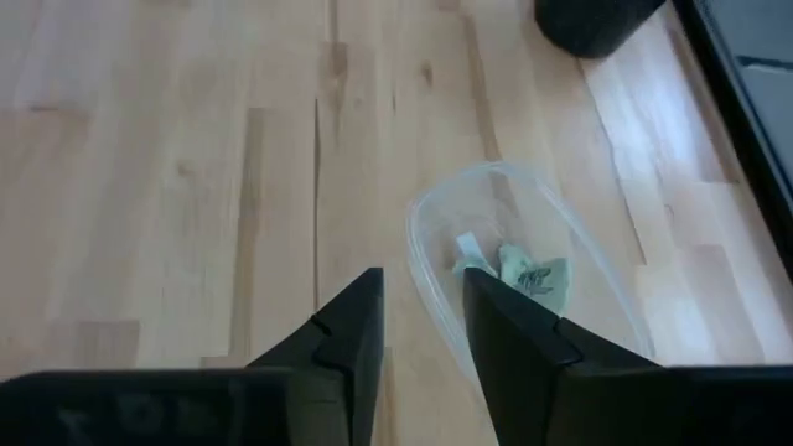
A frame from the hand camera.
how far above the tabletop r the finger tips 5.0 inches.
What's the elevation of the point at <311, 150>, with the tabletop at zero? 0.0 inches.
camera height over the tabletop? 9.1 inches.
